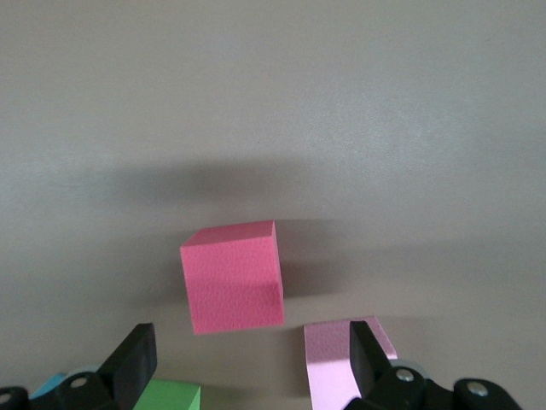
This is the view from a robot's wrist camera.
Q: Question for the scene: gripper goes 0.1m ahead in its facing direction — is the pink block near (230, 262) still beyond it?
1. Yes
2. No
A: 2
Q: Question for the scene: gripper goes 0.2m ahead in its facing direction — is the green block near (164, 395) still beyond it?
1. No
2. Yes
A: 1
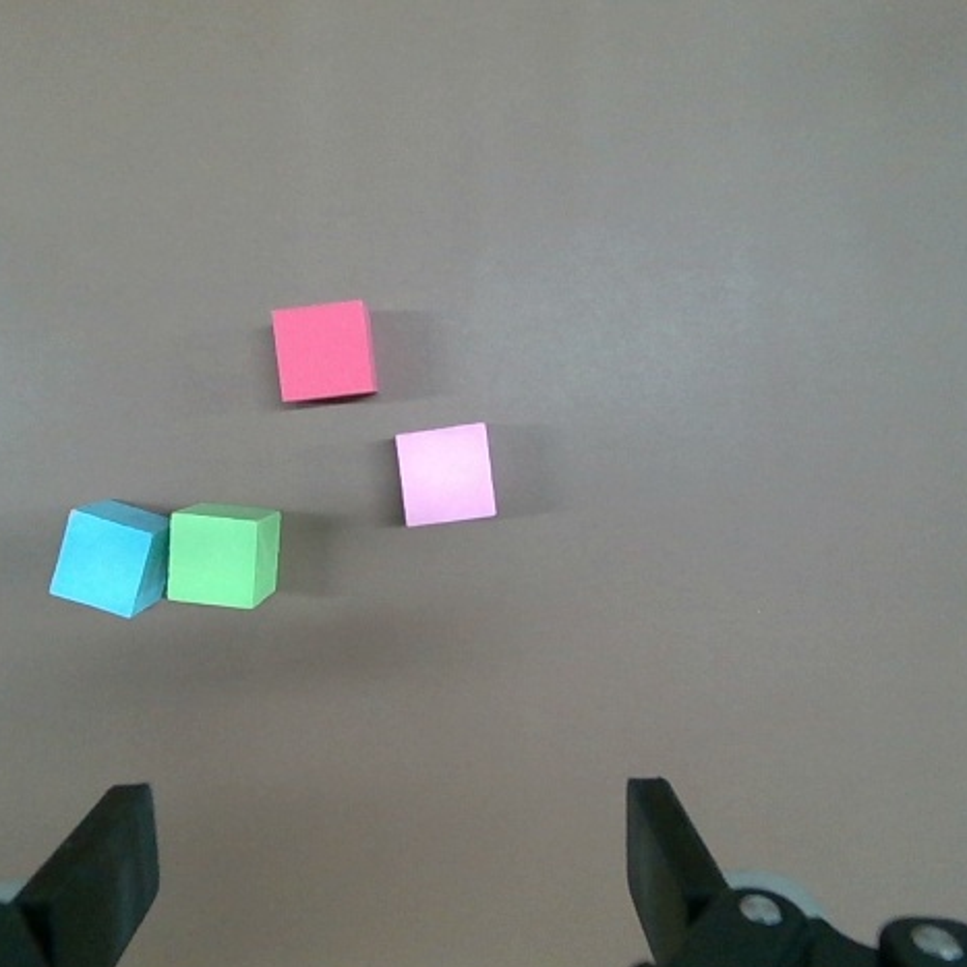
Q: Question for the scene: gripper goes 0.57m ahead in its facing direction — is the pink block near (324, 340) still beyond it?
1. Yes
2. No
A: 2
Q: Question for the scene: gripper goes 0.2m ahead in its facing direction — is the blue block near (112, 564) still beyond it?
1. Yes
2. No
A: 1
